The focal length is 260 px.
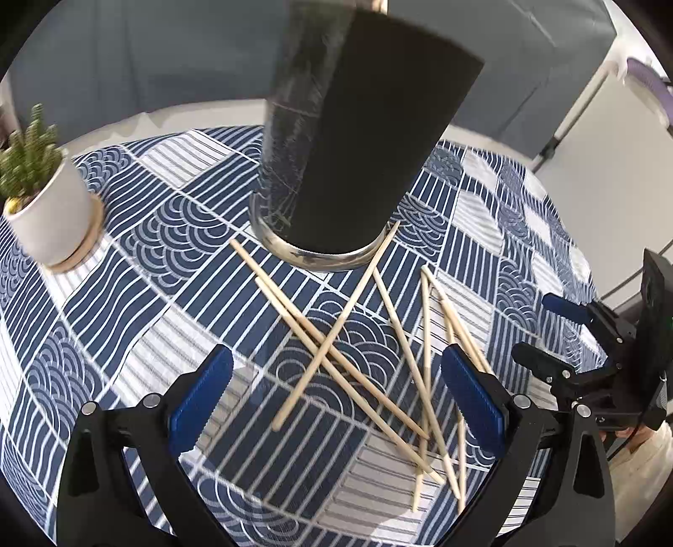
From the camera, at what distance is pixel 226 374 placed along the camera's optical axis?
100 mm

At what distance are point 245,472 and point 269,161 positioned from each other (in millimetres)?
182

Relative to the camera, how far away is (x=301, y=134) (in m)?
0.109

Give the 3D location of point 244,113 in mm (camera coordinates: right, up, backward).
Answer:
(-127, 223, -293)

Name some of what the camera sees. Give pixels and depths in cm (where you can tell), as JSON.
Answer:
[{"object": "blue patterned tablecloth", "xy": [126, 295], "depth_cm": 13.5}, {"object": "tall black holder", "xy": [353, 139], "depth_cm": 10.3}, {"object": "white pot", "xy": [51, 211]}]

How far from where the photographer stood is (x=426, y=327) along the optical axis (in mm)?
187

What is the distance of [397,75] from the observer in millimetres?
75

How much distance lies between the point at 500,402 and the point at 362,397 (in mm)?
100

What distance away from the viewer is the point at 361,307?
18.3 cm

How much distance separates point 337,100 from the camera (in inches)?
3.50

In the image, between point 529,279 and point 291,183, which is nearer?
point 291,183

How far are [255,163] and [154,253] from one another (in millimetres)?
129

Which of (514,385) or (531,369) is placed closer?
(531,369)

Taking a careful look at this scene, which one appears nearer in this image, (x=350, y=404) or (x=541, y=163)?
(x=350, y=404)

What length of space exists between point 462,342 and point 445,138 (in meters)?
0.379

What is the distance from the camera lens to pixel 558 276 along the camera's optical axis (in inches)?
11.76

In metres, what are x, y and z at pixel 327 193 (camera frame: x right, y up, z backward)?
(-0.004, 0.043, -0.134)

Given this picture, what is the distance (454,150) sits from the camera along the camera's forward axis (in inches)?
14.31
